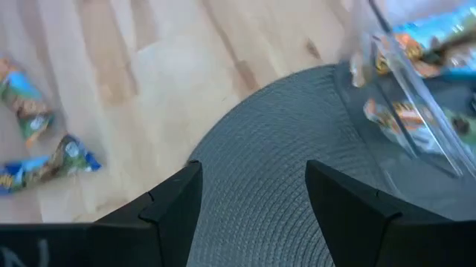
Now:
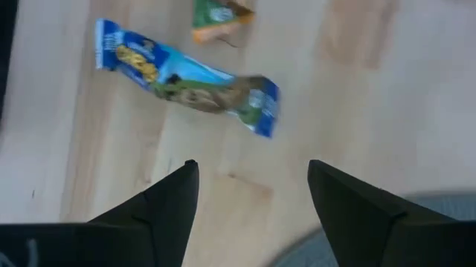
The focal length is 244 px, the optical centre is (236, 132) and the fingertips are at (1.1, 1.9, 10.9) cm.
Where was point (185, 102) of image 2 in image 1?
[36, 181]
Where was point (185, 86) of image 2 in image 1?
[30, 173]
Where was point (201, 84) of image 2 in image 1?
[39, 165]
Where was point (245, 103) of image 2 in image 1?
[67, 156]
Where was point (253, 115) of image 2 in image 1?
[80, 160]
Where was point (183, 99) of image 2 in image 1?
[32, 180]
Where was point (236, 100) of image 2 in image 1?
[59, 158]
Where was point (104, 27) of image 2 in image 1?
out of view
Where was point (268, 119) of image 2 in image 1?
[88, 156]
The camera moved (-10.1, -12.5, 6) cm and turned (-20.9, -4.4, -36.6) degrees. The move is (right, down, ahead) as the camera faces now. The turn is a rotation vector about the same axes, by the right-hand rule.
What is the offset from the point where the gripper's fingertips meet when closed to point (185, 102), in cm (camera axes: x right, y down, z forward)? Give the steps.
Match in image 1: (36, 181)
Lens distortion: small
Corrected for the turn = (36, 181) rotated by (20.9, 4.4, 36.6) degrees = (88, -31)
Shift in y = -31 - 102 = -133 px
Pixels from centre = -31 - 132 = -163 px
Depth = (focal length * move down - pixels from centre * move ahead) / shift = (244 * (-12.5) - (-163) * 6) / (-133) = (-3050 - (-978)) / (-133) = -2072 / (-133) = 15.6 cm
Right of the camera = (x - centre x) * depth / focal length = (185 - 236) * 15.6 / 244 = -3.3 cm
Down from the camera = (y - centre y) * depth / focal length = (102 - 132) * 15.6 / 244 = -1.9 cm
From the fingertips = (right, down, depth) - fingertips = (-3.3, -1.9, 15.6) - (1.1, 1.9, 10.9) = (-4.4, -3.8, 4.7) cm
Would closing now pinch that exact spot? no
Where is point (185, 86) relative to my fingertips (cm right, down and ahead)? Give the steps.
Match in image 1: (30, 173)
Lens distortion: small
Corrected for the turn = (30, 173) rotated by (20.9, 4.4, 36.6) degrees = (85, -43)
Shift in y = -43 - 86 = -129 px
Pixels from centre = -43 - 132 = -175 px
Depth = (focal length * move down - pixels from centre * move ahead) / shift = (244 * (-12.5) - (-175) * 6) / (-129) = (-3050 - (-1050)) / (-129) = -2000 / (-129) = 15.5 cm
Right of the camera = (x - centre x) * depth / focal length = (185 - 236) * 15.5 / 244 = -3.2 cm
Down from the camera = (y - centre y) * depth / focal length = (86 - 132) * 15.5 / 244 = -2.9 cm
From the fingertips = (right, down, depth) - fingertips = (-3.2, -2.9, 15.5) - (1.1, 1.9, 10.9) = (-4.3, -4.8, 4.6) cm
Would closing now pinch that exact spot? no
